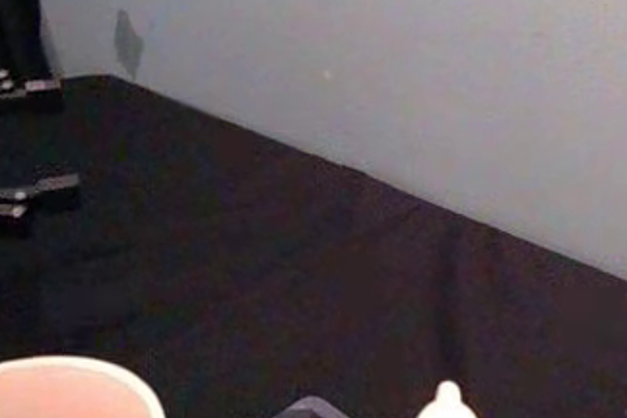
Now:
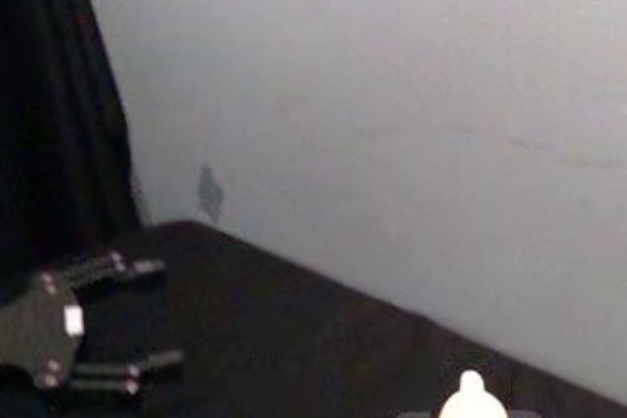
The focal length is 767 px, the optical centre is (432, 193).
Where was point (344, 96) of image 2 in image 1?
out of view
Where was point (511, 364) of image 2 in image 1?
[454, 219]
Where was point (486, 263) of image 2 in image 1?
[427, 108]
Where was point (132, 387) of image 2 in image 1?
[17, 212]
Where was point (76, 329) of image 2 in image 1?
out of view
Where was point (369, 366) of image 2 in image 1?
[298, 217]
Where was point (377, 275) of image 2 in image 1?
[309, 126]
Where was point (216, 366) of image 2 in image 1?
[129, 216]
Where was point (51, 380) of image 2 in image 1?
out of view
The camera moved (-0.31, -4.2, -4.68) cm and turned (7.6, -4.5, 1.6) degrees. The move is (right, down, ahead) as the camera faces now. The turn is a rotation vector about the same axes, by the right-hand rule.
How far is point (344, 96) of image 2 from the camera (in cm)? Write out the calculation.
In image 1: out of view, so can't triangulate
Estimated depth ≈ 65.6 cm
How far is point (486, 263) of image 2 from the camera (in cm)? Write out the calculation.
In image 1: (427, 108)
Lens distortion: small
Without the rotation = (427, 108) rotated by (-7.6, 4.5, -1.6) degrees = (486, 209)
Disparity in y = 209 - 263 = -54 px
Pixels from centre = 209 - 193 = 16 px
Depth = (focal length × move down - pixels from centre × move ahead) / disparity = (767 × (-4.2) - 16 × (-4.68)) / (-54) = (-3221.4 - (-74.88)) / (-54) = -3146.52 / (-54) = 58.3 cm
